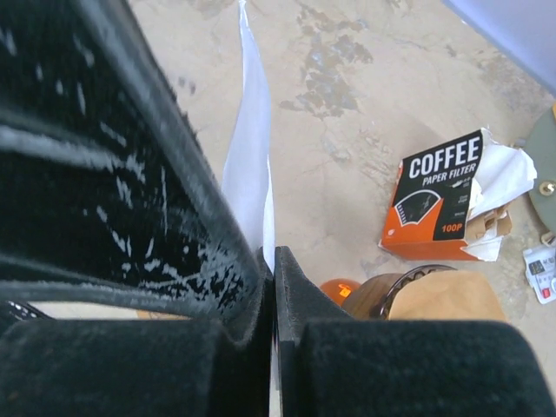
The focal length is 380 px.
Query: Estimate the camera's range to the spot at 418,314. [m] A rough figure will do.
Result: Roughly 0.28 m from the viewpoint.
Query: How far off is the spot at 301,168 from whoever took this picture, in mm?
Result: The camera is 500 mm from the spot at 301,168.
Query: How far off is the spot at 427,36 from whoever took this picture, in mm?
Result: That's 603 mm.
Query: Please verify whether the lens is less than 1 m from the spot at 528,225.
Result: yes
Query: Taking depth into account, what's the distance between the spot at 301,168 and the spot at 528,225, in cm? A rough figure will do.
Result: It's about 38 cm.
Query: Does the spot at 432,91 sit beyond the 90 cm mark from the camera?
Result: no
